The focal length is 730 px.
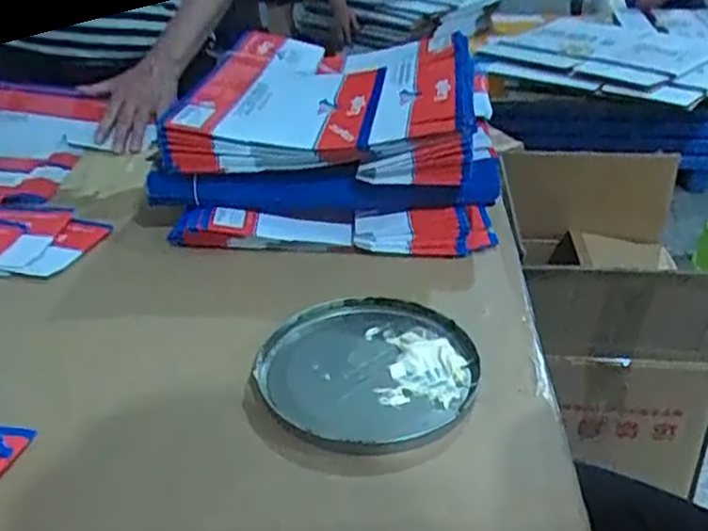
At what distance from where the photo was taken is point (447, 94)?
2.521ft

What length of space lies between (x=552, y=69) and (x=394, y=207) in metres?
1.806

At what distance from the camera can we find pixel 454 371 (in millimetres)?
560

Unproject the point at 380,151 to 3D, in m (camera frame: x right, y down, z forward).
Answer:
(0.025, -0.105, 0.668)

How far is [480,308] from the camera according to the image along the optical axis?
0.648m

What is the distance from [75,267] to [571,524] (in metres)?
0.490

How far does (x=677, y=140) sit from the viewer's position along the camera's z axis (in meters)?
2.405

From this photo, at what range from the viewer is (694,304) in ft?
3.454

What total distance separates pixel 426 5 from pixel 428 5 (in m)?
0.011

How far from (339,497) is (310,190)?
0.325m

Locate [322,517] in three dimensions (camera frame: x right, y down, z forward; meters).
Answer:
(-0.020, 0.157, 0.454)

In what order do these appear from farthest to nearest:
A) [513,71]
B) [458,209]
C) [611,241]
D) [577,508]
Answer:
[513,71], [611,241], [458,209], [577,508]

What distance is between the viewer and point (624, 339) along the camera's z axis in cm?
107.9

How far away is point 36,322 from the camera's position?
0.689 meters

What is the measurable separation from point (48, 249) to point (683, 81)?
1890mm

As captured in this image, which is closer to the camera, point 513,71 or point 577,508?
point 577,508

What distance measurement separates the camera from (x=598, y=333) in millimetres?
1072

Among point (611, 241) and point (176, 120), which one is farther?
point (611, 241)

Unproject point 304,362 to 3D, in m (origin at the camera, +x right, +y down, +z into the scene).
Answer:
(-0.040, 0.078, 0.582)

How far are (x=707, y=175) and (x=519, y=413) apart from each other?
2234mm

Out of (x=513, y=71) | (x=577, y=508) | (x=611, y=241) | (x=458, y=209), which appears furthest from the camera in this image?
(x=513, y=71)

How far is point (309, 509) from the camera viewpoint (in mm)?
457

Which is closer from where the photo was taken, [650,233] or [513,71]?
[650,233]
